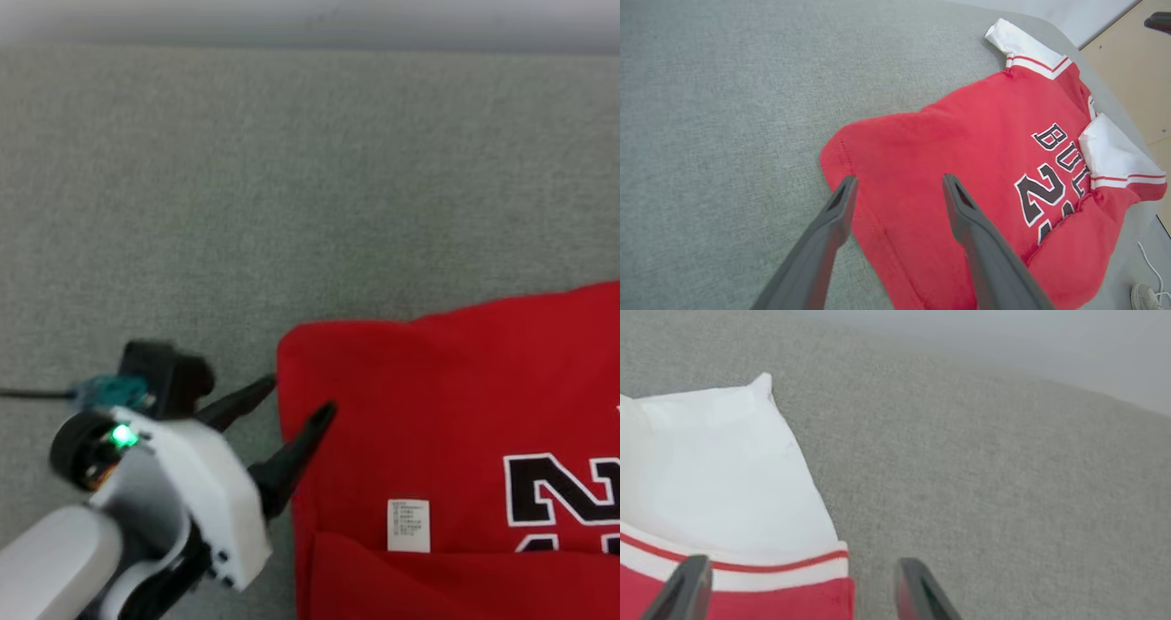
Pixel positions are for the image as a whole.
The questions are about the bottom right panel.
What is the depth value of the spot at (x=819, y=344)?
31.4cm.
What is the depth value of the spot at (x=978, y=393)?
33.3cm.
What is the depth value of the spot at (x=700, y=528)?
21.5cm.
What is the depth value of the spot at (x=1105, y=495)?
31.2cm.
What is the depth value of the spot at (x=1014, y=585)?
25.6cm.
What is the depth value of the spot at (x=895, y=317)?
52.6cm.
